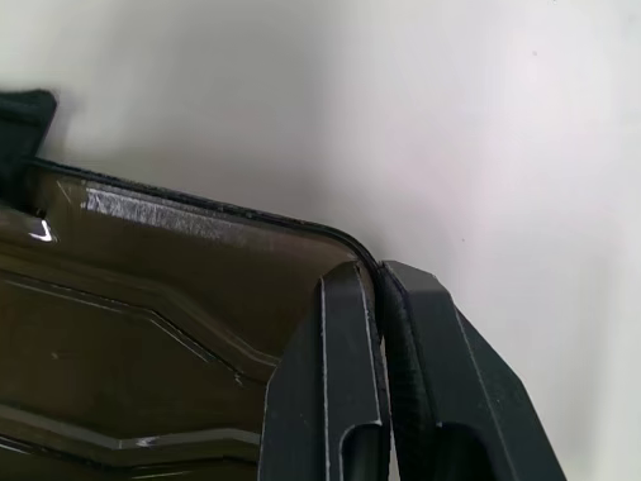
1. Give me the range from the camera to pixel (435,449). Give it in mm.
It's about 61mm away.
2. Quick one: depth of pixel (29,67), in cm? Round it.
It's roughly 12cm from the lens.
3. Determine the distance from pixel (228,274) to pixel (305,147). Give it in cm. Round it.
4cm or so.
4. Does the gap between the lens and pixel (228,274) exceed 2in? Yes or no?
Yes
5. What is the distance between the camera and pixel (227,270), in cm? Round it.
It's 10cm away.
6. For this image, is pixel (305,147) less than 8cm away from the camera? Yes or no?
No
